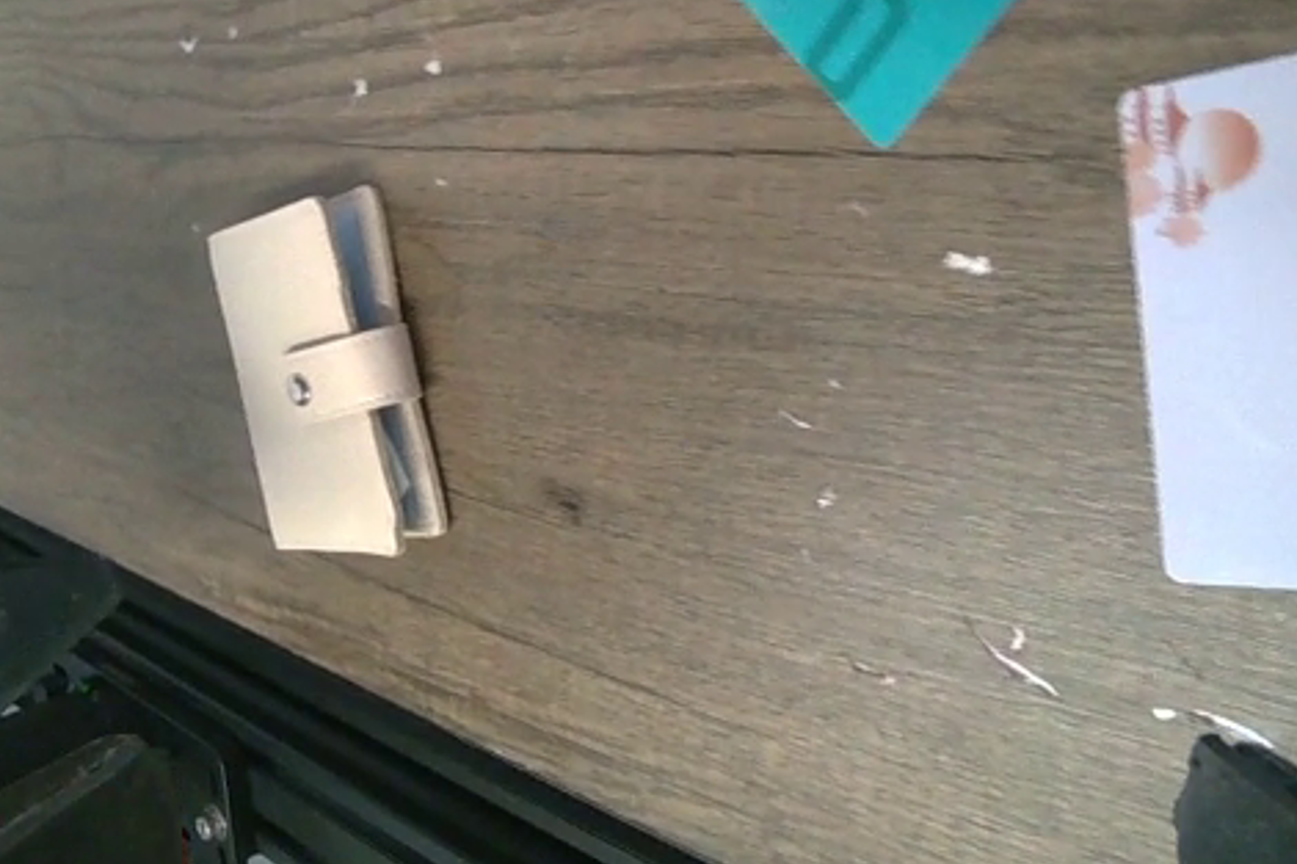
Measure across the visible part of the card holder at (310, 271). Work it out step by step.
Actual span: about 10.4 cm
Edges: (290, 205), (365, 551)
Span in pixels = sqrt((365 - 290)^2 + (551 - 205)^2) = 354 px
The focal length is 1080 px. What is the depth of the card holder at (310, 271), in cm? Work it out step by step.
Depth = focal length * actual span / span in pixels = 1080 * 10.4 / 354 = 31.7 cm
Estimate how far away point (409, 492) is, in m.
0.319
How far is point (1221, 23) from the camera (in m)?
0.170
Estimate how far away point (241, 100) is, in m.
0.350
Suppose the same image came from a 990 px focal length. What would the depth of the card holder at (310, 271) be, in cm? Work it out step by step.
Depth = focal length * actual span / span in pixels = 990 * 10.4 / 354 = 29.1 cm
